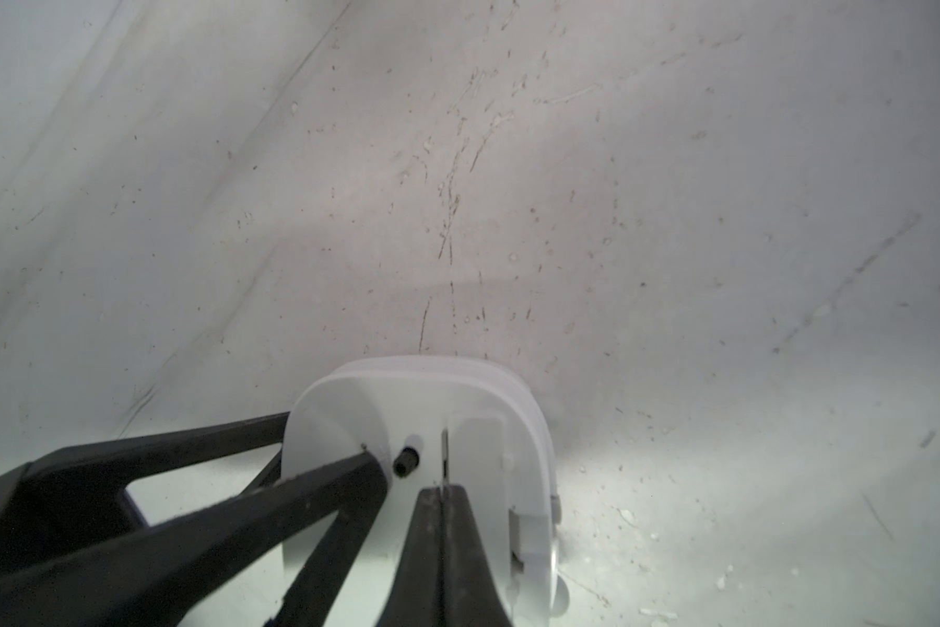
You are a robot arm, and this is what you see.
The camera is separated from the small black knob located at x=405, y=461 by 4.1in.
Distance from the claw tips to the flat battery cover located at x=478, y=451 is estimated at 0.7in.
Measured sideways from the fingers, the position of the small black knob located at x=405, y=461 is 0.4in to the left.
